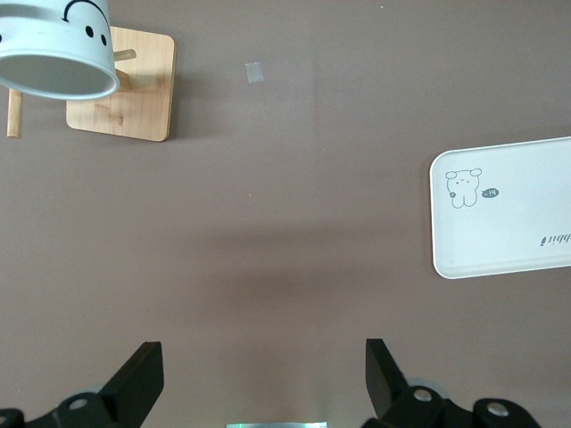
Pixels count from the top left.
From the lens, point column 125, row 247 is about 0.591m away.
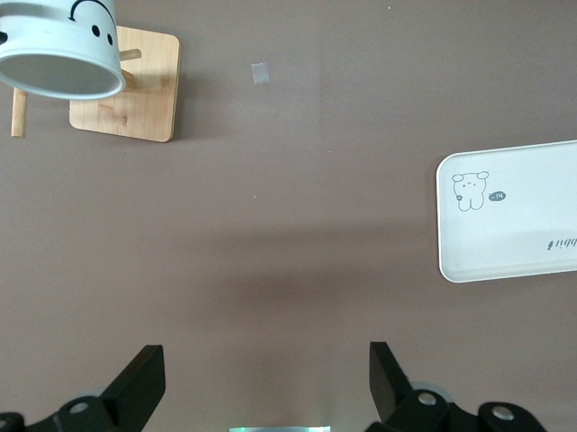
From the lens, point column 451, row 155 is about 0.560m away.
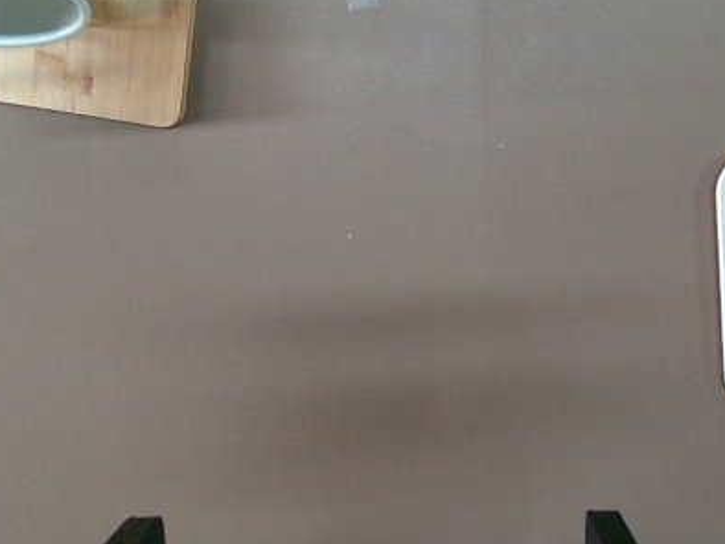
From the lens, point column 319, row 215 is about 0.581m away.
